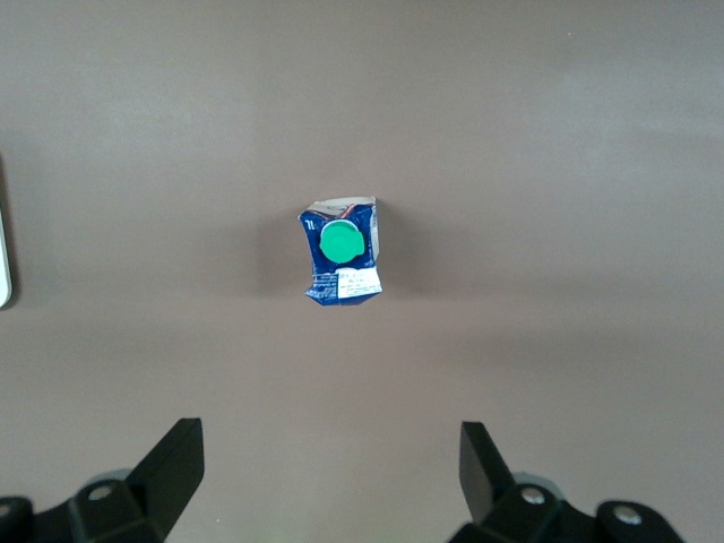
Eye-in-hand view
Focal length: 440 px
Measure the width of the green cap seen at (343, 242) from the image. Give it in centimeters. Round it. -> ~3 centimeters
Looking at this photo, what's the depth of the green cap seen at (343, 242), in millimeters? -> ~339 millimeters
